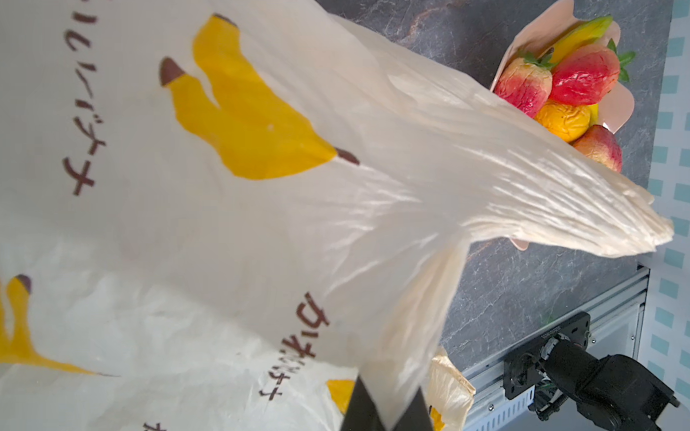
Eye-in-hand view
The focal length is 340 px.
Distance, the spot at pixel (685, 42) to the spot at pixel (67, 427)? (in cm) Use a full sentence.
The vector from the spot at pixel (685, 42) to the spot at pixel (67, 427) has a length of 85.7 cm.
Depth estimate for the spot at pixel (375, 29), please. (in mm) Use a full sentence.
The spot at pixel (375, 29) has a depth from the camera of 291 mm.
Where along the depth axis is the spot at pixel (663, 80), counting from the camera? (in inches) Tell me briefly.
The spot at pixel (663, 80) sits 21.3 in from the camera.
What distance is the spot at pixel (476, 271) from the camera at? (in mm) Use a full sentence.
Looking through the camera, the spot at pixel (476, 271) is about 418 mm away.
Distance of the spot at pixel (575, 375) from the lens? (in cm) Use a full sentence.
The spot at pixel (575, 375) is at a depth of 46.1 cm.
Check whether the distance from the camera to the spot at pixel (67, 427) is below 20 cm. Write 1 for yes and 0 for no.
1
